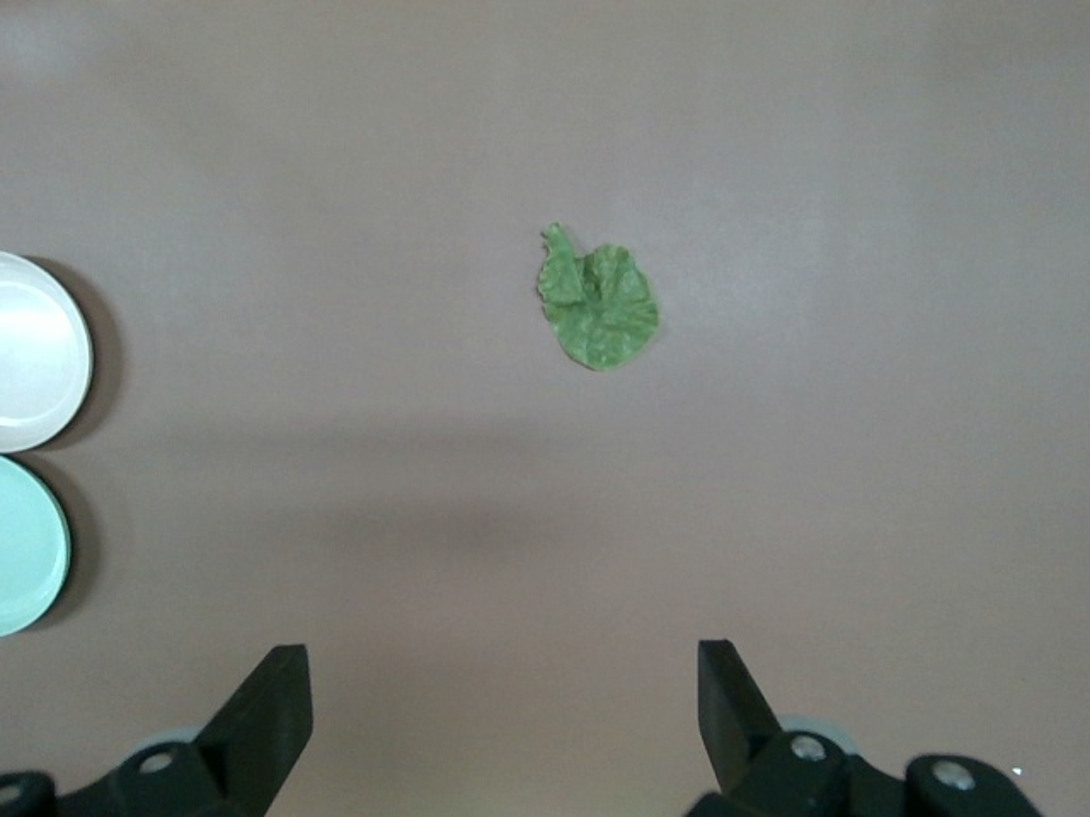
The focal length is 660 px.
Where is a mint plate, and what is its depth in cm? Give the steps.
Location: (24, 550)
Opposite edges: (36, 477), (36, 620)
Apparent size = 620 - 477 = 143 px
Actual size ≈ 14.7 cm
Distance = focal length * actual size / apparent size = 660 * 14.7 / 143 = 67.8 cm
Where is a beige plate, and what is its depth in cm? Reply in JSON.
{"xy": [31, 351], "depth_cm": 64.9}
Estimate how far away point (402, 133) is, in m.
0.621
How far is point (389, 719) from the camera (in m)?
0.681
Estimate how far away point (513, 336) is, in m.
0.635
